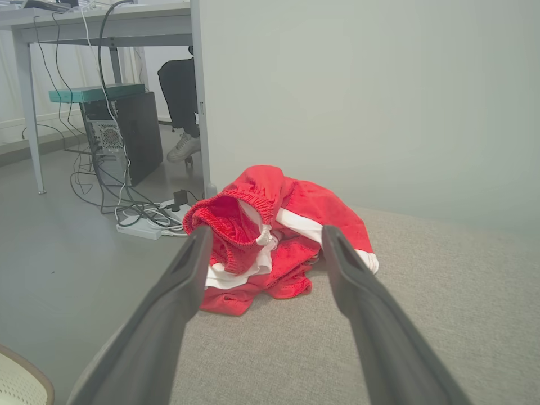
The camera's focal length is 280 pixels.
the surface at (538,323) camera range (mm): 261
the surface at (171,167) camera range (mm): 1958
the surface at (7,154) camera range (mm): 1964
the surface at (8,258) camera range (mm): 987
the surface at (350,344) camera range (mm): 251
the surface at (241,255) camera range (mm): 274
